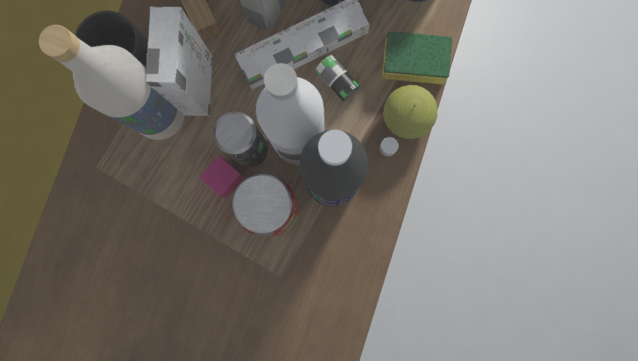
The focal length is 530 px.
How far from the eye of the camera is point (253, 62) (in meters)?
0.751

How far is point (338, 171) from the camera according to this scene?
20.91 inches

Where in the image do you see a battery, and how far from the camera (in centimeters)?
[337, 77], 75.2 centimeters

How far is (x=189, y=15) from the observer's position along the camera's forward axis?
76.2 cm

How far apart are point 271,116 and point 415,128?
9.56 inches

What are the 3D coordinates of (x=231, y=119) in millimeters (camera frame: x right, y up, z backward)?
(-107, 75, -645)

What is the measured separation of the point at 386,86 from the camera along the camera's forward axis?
0.783 m

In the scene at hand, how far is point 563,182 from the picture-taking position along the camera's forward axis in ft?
5.265

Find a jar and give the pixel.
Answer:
(265,204)

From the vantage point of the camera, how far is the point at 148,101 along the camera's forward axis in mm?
639

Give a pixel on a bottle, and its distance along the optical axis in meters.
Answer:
(289, 111), 0.536 meters

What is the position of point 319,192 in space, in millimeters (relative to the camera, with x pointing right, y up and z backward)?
(0, -14, -578)

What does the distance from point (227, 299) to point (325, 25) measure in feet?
1.363

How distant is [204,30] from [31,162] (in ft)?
1.956

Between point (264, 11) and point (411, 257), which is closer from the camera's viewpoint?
point (264, 11)

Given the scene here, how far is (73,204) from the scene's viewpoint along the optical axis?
77.4 centimetres

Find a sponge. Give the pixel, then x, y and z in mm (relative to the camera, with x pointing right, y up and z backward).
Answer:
[417,57], at (139, 174, -748)

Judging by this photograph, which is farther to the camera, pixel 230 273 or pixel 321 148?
pixel 230 273

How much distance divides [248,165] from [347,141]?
309 mm

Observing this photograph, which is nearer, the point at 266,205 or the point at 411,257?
the point at 266,205

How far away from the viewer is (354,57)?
78.8 cm
